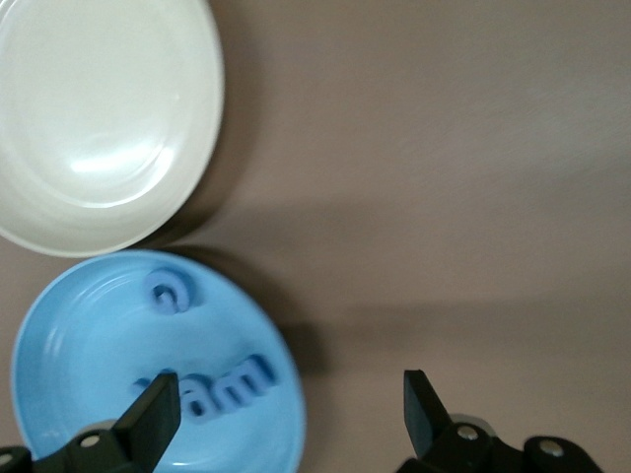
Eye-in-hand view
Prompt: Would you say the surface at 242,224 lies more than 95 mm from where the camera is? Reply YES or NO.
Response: YES

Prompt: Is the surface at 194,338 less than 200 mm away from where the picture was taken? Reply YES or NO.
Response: NO

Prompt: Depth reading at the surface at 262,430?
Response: Approximately 240 mm

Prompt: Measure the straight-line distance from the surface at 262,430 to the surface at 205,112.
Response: Approximately 198 mm

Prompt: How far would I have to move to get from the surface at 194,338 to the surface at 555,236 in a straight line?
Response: Approximately 221 mm

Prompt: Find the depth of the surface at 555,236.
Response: Approximately 207 mm

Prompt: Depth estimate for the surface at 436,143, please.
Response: Approximately 210 mm

